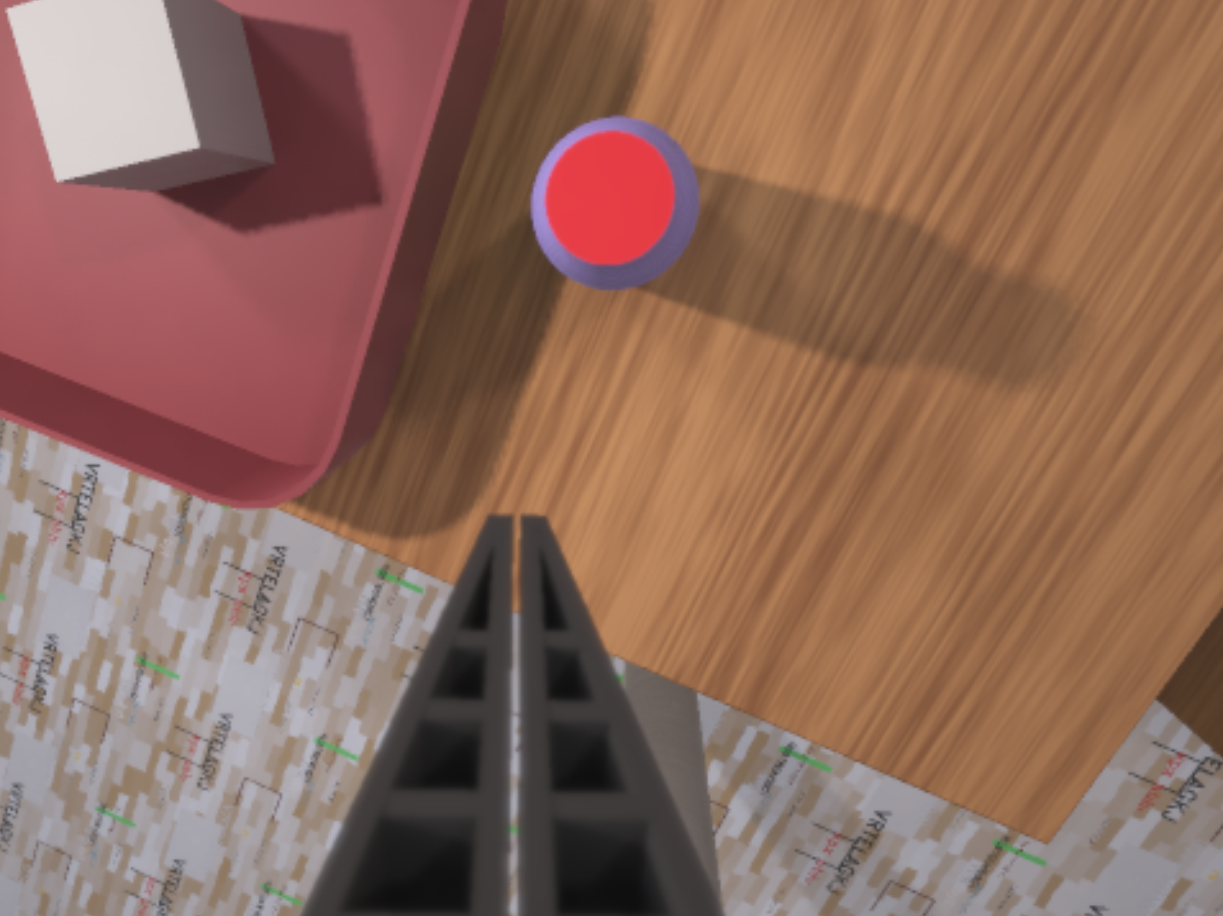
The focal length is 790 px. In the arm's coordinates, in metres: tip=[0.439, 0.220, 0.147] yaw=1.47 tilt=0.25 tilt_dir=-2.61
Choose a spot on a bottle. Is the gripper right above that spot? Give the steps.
Bottle: pixel (616, 203)
Where the gripper would land: (595, 360)
Gap right in the image ~ 0.010 m
Gap up in the image ~ 0.053 m
Image right, in the arm's axes = (cos(yaw), sin(yaw)) = (cos(1.47), sin(1.47)) = (0.101, 0.995)
Image up, in the arm's axes = (-sin(yaw), cos(yaw)) = (-0.995, 0.101)
Move = gap right * image right + gap up * image up = 0.010 * (0.101, 0.995) + 0.053 * (-0.995, 0.101) = (-0.052, 0.015) m
Goal = tip + move = (0.439, 0.220) + (-0.052, 0.015) = (0.387, 0.235) m
Distance to move = sqrt((-0.052)**2 + 0.015**2) = 0.054 m
Lined up (within 0.02 m)? 0.054 >= 0.02, so no
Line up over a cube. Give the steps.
Cube: pixel (142, 83)
Where the gripper would land: (595, 360)
Gap right in the image ~ -0.144 m
Gap up in the image ~ 0.093 m
Image right, in the arm's axes = (cos(yaw), sin(yaw)) = (cos(1.47), sin(1.47)) = (0.101, 0.995)
Image up, in the arm's axes = (-sin(yaw), cos(yaw)) = (-0.995, 0.101)
Move = gap right * image right + gap up * image up = -0.144 * (0.101, 0.995) + 0.093 * (-0.995, 0.101) = (-0.107, -0.134) m
Goal = tip + move = (0.439, 0.220) + (-0.107, -0.134) = (0.332, 0.086) m
Distance to move = sqrt((-0.107)**2 + (-0.134)**2) = 0.171 m
Lined up to begin with (within 0.02 m)? 0.171 >= 0.02, so no
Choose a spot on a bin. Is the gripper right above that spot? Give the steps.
Bin: pixel (91, 283)
Where the gripper would land: (595, 360)
Gap right in the image ~ -0.212 m
Gap up in the image ~ 0.027 m
Image right, in the arm's axes = (cos(yaw), sin(yaw)) = (cos(1.47), sin(1.47)) = (0.101, 0.995)
Image up, in the arm's axes = (-sin(yaw), cos(yaw)) = (-0.995, 0.101)
Move = gap right * image right + gap up * image up = -0.212 * (0.101, 0.995) + 0.027 * (-0.995, 0.101) = (-0.048, -0.208) m
Goal = tip + move = (0.439, 0.220) + (-0.048, -0.208) = (0.391, 0.012) m
Distance to move = sqrt((-0.048)**2 + (-0.208)**2) = 0.213 m
Lined up (within 0.02 m)? 0.213 >= 0.02, so no
